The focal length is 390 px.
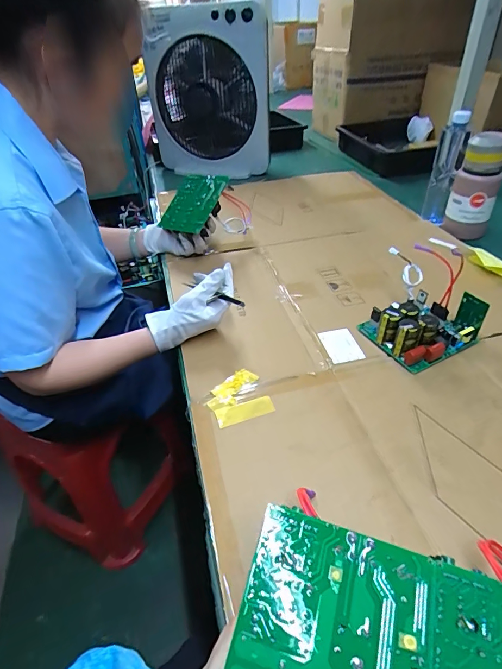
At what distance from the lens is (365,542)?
0.914ft

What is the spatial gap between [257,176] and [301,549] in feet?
4.035

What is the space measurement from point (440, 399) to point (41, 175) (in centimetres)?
61.2

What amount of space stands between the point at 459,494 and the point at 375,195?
2.775 feet

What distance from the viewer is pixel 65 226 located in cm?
54.1

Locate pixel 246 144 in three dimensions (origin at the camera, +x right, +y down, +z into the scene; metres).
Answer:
(-0.013, -0.609, 1.255)

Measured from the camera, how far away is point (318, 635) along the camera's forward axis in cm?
24.9

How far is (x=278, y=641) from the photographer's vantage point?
0.246 meters

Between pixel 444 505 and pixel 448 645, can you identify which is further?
pixel 444 505

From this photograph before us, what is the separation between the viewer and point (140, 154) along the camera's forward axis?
1595 millimetres

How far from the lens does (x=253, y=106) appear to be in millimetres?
1169

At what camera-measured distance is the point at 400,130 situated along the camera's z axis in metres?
1.510

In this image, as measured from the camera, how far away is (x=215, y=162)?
130.5cm

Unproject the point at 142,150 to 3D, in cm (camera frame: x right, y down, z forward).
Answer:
(-43.3, -73.7, 156.4)

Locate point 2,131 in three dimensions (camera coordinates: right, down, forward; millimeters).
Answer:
(-320, -262, 504)

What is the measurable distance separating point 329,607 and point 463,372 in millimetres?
406

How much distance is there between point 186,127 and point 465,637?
1516 millimetres

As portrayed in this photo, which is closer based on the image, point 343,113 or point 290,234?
point 290,234

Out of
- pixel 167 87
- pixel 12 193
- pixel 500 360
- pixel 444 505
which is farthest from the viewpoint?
pixel 167 87

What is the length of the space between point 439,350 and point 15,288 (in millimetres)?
571

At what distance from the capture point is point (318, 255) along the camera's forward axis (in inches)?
32.70

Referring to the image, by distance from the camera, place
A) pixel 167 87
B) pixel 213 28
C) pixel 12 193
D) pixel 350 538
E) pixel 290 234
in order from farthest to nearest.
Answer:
pixel 167 87
pixel 213 28
pixel 290 234
pixel 12 193
pixel 350 538

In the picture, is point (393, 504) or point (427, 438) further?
point (427, 438)
